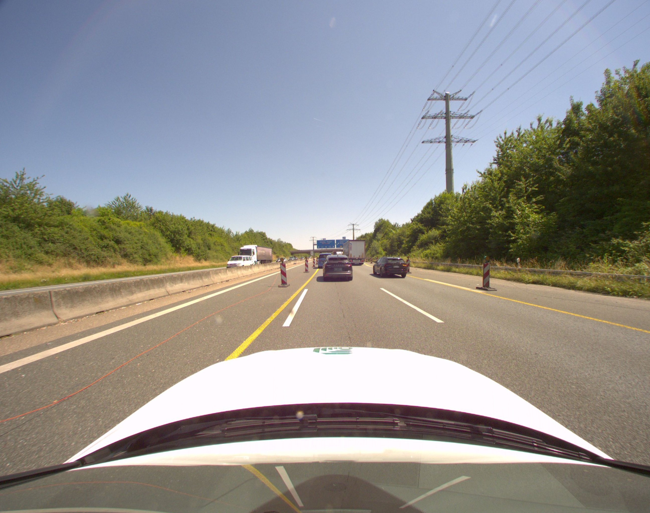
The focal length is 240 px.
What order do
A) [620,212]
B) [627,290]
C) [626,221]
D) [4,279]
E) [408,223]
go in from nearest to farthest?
[627,290]
[626,221]
[620,212]
[4,279]
[408,223]

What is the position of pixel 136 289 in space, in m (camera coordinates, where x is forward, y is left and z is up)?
(8.46, 6.72, -1.20)

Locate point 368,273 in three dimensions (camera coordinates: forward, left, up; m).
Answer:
(21.22, -3.38, -1.58)

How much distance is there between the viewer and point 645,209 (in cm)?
1245

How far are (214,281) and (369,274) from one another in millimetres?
11321

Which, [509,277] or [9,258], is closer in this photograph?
[509,277]

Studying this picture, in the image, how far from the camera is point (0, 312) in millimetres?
4917

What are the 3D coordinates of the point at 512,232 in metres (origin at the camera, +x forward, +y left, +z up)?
(20.54, -15.46, 1.86)

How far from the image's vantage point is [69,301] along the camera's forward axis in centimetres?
622

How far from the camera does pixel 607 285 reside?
959 cm

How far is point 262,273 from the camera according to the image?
23031mm

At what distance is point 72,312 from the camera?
244 inches

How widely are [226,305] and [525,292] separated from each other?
1143 centimetres

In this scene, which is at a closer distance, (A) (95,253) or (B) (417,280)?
(B) (417,280)

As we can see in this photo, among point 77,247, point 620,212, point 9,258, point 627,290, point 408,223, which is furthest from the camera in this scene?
point 408,223

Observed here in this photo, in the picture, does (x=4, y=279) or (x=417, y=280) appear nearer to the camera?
(x=417, y=280)

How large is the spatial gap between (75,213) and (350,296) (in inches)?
2005

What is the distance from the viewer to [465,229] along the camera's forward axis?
29.4m

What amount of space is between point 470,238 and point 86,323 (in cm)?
2962

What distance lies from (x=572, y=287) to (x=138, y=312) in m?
16.7

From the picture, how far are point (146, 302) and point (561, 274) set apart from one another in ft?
58.6

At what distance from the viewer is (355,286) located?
40.5ft

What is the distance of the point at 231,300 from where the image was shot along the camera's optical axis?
8.58 m
